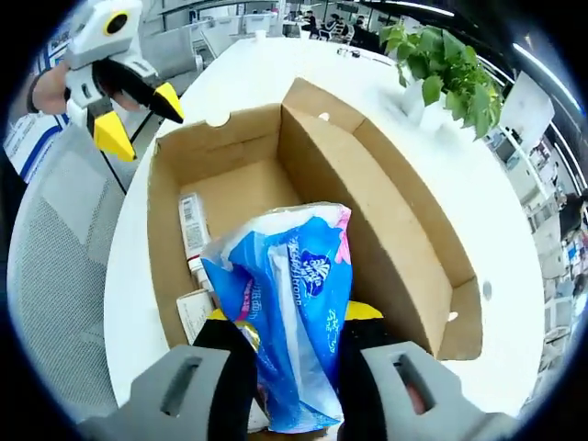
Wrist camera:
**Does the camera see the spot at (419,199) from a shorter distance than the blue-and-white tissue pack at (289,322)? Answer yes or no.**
no

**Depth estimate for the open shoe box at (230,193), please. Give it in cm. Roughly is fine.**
roughly 23 centimetres

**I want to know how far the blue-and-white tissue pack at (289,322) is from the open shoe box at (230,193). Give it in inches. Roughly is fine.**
roughly 8 inches

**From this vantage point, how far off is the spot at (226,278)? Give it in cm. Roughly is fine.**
roughly 8 centimetres

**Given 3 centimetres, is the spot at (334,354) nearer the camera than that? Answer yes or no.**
no

